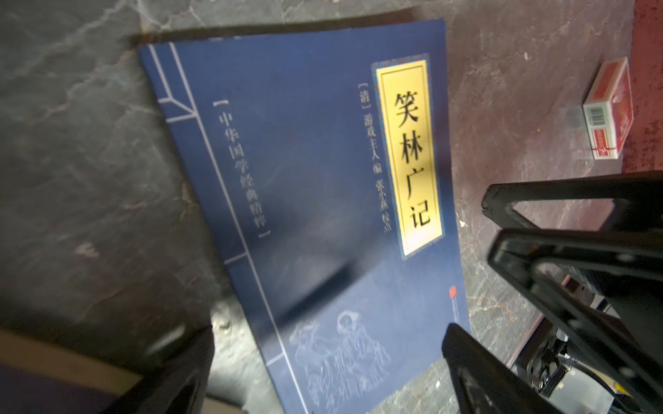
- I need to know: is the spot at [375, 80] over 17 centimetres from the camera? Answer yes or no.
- No
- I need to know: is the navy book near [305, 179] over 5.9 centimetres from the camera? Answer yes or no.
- Yes
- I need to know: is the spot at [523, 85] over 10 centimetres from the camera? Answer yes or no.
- Yes
